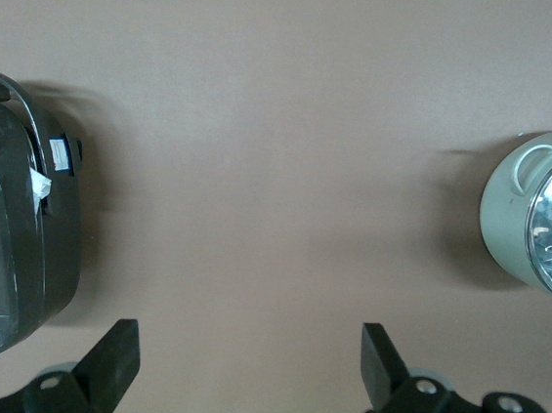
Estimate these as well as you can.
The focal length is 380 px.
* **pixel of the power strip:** Not in the image
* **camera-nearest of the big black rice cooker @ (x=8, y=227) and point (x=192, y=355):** The big black rice cooker @ (x=8, y=227)
